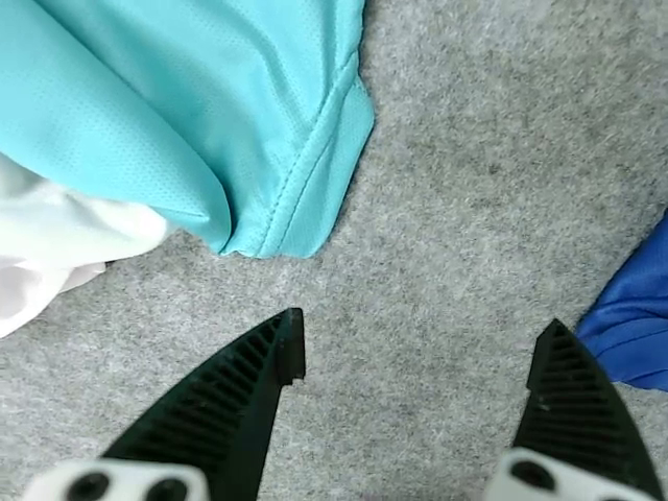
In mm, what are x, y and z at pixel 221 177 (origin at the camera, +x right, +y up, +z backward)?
(-35, 23, -164)

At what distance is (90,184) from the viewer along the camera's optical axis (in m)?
0.143

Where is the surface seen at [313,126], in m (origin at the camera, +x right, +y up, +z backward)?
(-0.003, 0.038, -0.154)

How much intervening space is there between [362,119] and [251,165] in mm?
41

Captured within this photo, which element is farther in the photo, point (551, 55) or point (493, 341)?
point (493, 341)

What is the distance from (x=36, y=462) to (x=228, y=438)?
8.98 inches

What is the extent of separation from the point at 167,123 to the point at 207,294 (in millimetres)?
85

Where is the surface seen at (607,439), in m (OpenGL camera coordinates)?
(0.049, -0.034, -0.082)

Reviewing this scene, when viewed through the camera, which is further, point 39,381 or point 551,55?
point 39,381

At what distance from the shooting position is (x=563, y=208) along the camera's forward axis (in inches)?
7.45

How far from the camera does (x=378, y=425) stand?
0.240 meters

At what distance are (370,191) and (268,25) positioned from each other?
2.79 inches

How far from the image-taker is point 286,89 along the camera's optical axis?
0.489 ft

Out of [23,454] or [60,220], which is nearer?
[60,220]

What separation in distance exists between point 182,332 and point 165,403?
0.127 meters

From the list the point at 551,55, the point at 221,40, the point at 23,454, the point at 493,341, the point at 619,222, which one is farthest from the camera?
the point at 23,454

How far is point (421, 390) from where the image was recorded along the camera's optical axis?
9.08 inches

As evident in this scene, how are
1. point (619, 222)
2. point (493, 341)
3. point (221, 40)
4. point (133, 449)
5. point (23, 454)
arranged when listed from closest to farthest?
point (133, 449) → point (221, 40) → point (619, 222) → point (493, 341) → point (23, 454)

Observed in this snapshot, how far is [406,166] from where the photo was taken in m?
0.181

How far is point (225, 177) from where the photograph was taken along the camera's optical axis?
0.537 ft

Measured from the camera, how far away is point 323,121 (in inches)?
6.05

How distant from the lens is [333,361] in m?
0.222
